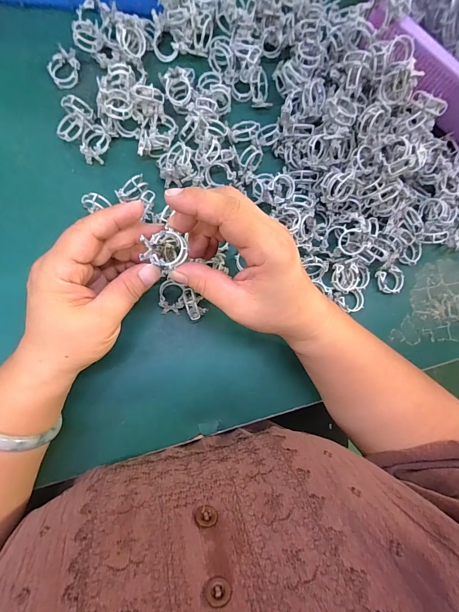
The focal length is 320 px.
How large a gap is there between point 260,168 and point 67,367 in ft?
0.886

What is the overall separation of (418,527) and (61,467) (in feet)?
0.863

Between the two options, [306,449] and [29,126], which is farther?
[29,126]

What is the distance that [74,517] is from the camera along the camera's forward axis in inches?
7.15

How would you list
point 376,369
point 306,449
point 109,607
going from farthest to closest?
point 376,369 → point 306,449 → point 109,607

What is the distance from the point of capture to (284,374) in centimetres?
30.4

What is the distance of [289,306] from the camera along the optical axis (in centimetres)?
21.6

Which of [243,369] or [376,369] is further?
[243,369]

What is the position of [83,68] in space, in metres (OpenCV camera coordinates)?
(-0.144, -0.232, 0.328)

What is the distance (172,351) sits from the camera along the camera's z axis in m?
0.298

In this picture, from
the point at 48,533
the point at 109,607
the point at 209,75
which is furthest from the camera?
the point at 209,75

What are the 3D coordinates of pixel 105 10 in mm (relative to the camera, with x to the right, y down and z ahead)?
(-115, -272, 312)

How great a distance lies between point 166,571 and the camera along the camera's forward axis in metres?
0.155

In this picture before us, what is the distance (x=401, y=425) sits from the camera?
256 millimetres

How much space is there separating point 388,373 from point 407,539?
0.396 feet

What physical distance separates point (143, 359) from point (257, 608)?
0.199 m

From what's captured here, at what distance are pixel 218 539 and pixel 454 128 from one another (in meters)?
0.435

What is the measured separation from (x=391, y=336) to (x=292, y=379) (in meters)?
0.115

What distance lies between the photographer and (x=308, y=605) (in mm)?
144

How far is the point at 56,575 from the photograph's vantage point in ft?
0.501

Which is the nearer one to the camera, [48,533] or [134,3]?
[48,533]

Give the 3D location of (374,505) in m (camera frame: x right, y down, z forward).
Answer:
(0.084, 0.117, 0.183)

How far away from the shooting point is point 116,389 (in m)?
0.284
